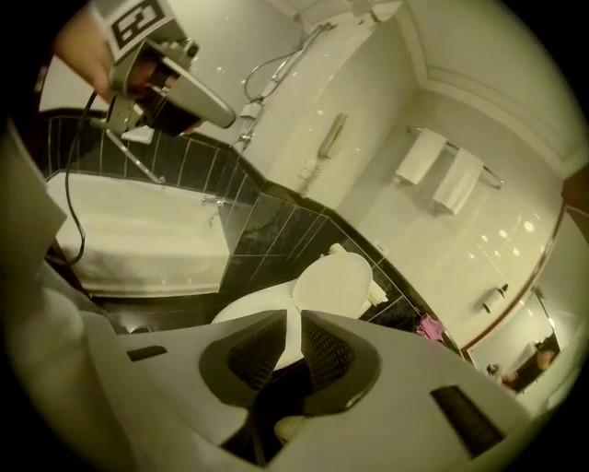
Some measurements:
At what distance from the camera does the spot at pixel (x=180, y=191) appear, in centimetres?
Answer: 94 centimetres
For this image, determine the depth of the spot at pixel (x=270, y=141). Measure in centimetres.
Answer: 56 centimetres
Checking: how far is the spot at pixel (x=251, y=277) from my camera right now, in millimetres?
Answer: 1036 millimetres
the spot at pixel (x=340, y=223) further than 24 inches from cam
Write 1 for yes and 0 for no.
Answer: 1
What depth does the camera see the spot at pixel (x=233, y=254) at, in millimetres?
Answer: 752 millimetres
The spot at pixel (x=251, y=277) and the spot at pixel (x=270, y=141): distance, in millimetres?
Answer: 919 millimetres
